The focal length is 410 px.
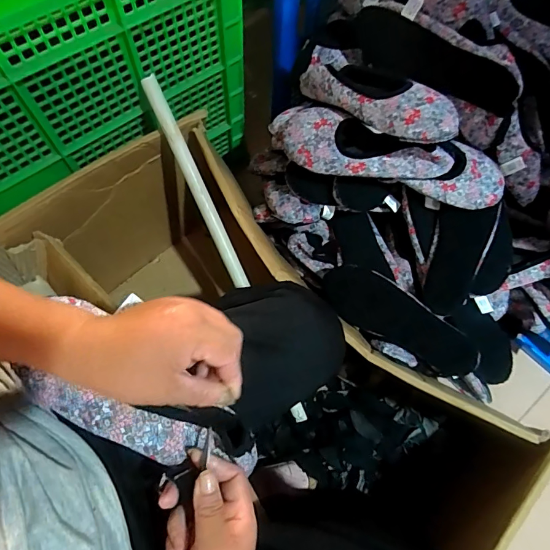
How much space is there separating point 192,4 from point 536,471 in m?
0.768

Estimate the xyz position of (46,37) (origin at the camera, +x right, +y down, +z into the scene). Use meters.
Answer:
(-0.272, -0.283, 0.493)

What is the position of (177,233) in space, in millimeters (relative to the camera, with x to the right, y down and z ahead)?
(-207, -88, 872)

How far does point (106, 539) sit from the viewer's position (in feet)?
1.067

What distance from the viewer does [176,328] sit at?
0.288m

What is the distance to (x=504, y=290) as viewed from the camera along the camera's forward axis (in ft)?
2.450

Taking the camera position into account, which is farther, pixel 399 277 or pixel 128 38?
pixel 399 277

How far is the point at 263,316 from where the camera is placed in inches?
17.56

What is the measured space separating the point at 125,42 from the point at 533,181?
67.0 cm

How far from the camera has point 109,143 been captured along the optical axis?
0.679m

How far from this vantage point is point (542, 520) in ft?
2.442

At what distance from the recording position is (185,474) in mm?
350

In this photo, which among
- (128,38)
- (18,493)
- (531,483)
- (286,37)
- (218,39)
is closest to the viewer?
(18,493)

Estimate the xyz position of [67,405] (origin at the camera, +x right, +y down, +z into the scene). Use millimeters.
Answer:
(-182, 115, 360)

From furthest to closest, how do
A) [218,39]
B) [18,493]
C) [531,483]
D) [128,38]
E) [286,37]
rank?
[286,37], [218,39], [128,38], [531,483], [18,493]

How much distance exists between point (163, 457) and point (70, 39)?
0.506 metres

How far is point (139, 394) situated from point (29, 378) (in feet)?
0.453

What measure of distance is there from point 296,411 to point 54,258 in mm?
474

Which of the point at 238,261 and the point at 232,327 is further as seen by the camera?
the point at 238,261

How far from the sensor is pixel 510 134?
0.687m

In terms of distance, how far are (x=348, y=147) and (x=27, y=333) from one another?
0.514m

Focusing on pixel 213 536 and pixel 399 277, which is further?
pixel 399 277

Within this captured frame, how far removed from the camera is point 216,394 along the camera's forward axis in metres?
0.316
